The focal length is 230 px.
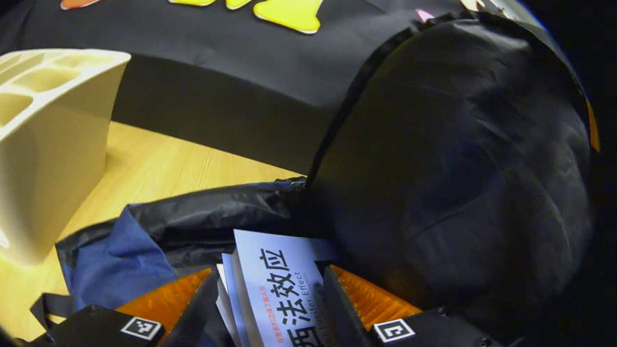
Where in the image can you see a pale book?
(290, 310)

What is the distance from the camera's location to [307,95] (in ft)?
1.446

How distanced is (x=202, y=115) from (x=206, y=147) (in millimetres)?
79

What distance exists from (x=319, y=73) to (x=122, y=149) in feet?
1.339

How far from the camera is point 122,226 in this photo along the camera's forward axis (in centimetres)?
12.1

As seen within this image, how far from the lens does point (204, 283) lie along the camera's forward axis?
0.317 ft

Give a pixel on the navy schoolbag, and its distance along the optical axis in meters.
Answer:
[111, 270], 0.096 meters

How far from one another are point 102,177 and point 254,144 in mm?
327

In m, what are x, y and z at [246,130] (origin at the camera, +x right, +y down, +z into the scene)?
(-0.130, -0.105, 0.455)

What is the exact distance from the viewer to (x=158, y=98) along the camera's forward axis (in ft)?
1.150

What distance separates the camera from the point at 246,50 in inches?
14.45

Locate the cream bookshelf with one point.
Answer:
(34, 130)

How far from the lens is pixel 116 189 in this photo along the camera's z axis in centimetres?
20.0

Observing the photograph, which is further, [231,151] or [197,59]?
[231,151]

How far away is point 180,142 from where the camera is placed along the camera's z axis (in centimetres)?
39.2

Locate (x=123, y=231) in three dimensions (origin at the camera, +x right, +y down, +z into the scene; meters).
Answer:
(-0.137, 0.049, 0.119)

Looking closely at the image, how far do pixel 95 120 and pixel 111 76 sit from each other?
0.194 ft

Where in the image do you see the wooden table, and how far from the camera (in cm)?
(153,166), 28.4 cm

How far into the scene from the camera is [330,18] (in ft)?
1.211

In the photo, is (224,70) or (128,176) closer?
(128,176)

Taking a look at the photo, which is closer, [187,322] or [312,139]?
[187,322]
